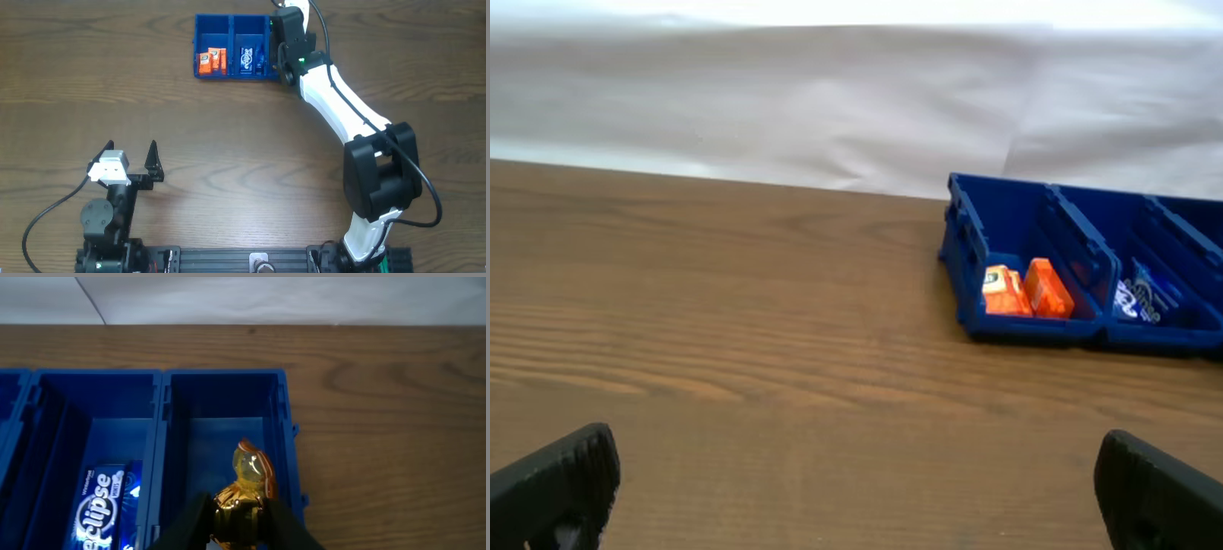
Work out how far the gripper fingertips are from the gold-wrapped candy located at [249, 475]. 0.9 centimetres
